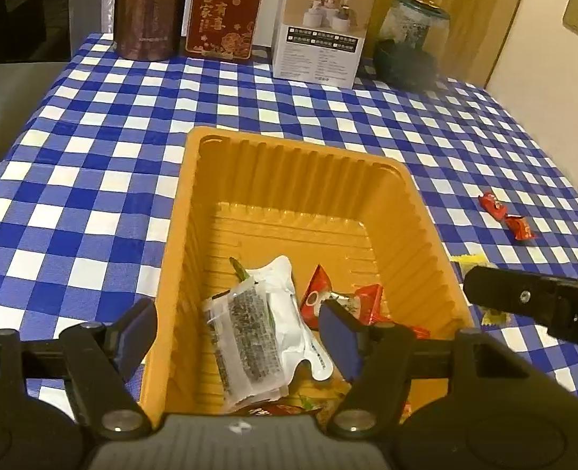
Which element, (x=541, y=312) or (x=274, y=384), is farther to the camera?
(x=274, y=384)

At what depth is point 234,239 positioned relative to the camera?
348mm

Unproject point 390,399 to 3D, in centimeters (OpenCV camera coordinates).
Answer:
(2.0, 3.1, 7.0)

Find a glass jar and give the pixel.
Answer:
(409, 38)

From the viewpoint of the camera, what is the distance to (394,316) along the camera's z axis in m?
0.33

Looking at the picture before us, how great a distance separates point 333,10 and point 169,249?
0.46m

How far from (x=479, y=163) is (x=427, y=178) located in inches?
5.33

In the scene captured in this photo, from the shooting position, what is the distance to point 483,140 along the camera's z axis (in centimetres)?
61.5

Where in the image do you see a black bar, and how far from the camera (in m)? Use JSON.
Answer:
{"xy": [569, 309], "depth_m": 0.116}

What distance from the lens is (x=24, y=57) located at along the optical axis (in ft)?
2.12

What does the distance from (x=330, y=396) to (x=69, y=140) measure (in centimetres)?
36.3

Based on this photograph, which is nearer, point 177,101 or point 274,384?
point 274,384

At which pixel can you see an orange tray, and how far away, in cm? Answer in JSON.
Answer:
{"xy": [297, 154], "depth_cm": 35.9}

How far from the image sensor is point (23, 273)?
26.1 centimetres

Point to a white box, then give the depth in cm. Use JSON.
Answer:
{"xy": [321, 22], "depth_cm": 53.3}

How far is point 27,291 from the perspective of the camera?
0.25m

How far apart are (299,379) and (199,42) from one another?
1.721 ft

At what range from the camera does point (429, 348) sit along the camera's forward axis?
9.2 centimetres

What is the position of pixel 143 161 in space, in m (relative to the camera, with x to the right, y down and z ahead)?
(-0.150, -0.076, 0.386)

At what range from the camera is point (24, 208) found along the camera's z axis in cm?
30.3

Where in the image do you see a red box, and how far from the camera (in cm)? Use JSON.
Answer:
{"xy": [226, 11], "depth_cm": 53.4}

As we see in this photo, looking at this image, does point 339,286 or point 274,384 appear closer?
point 274,384

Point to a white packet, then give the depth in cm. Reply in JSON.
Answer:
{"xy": [289, 299], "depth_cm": 28.8}
